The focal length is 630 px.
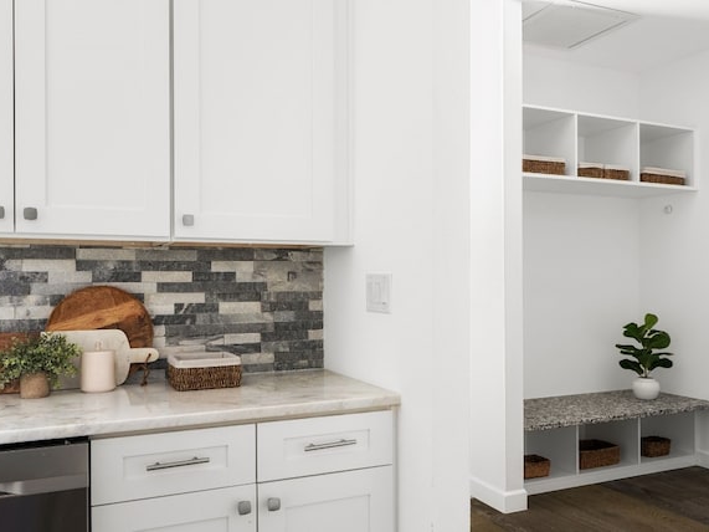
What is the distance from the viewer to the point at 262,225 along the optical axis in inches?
81.1

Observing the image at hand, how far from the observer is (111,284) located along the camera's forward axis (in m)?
2.16

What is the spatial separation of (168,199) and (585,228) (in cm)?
321

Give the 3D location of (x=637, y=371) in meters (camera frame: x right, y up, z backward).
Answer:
(1.87, -0.69, -4.15)

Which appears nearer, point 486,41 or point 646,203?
point 486,41

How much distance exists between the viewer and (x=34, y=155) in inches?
70.5

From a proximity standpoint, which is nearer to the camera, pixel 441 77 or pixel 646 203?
pixel 441 77

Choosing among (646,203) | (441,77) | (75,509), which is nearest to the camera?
(75,509)

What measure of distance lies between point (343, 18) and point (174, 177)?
2.69ft

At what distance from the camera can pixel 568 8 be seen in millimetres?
3343

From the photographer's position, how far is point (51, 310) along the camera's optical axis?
6.82 feet

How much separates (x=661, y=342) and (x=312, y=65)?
3097 millimetres

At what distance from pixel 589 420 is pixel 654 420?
3.59 feet

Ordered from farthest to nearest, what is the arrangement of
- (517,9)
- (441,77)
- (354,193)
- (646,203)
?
(646,203) > (517,9) > (354,193) > (441,77)

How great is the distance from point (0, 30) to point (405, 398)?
5.07 ft

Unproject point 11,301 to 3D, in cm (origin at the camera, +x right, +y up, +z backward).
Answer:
(-109, -11, -203)

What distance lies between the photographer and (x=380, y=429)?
1900 millimetres

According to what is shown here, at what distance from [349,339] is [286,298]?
0.33 m

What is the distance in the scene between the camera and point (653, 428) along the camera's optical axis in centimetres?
438

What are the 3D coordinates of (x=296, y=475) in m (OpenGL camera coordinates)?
(-0.16, -0.59, -1.78)

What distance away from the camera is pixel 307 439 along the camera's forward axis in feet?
5.88

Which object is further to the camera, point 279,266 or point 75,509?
point 279,266

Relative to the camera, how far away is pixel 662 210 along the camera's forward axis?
173 inches
